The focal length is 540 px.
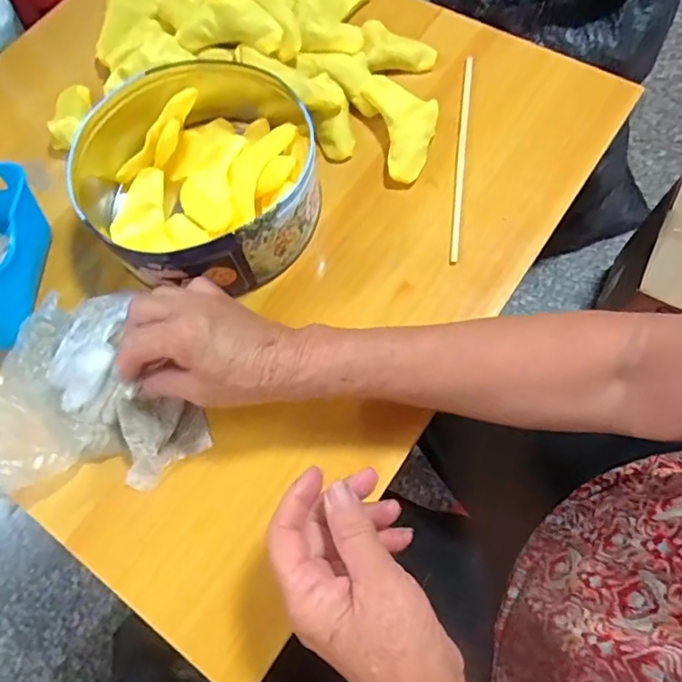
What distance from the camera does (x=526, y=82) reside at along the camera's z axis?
0.509 meters

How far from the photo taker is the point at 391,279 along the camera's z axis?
451 mm

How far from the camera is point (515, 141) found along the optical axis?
497 millimetres

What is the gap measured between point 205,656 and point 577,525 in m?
0.270

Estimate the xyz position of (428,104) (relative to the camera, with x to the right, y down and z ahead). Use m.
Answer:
(0.078, -0.210, 0.482)

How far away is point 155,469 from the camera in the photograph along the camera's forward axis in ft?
1.309

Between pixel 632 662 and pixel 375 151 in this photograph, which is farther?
pixel 375 151

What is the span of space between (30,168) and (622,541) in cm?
57.1

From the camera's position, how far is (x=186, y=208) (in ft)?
1.556

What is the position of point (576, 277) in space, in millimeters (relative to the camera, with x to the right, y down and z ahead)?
(429, -115, 989)

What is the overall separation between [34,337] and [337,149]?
0.305 meters

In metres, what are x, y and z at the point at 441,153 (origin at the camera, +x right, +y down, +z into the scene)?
(0.090, -0.169, 0.489)

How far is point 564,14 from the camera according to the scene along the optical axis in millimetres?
585

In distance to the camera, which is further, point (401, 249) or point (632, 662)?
point (401, 249)

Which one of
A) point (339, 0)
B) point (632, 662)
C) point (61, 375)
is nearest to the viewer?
point (632, 662)

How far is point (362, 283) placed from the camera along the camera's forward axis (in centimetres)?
45.4

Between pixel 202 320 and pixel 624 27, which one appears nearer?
pixel 202 320

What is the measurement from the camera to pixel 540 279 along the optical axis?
3.252 feet

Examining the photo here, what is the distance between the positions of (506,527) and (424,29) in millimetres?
526

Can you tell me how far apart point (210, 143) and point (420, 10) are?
0.271 metres

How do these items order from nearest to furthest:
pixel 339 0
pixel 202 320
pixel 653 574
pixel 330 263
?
pixel 653 574 < pixel 202 320 < pixel 330 263 < pixel 339 0

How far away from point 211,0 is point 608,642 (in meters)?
0.569

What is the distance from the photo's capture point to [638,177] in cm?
105.2
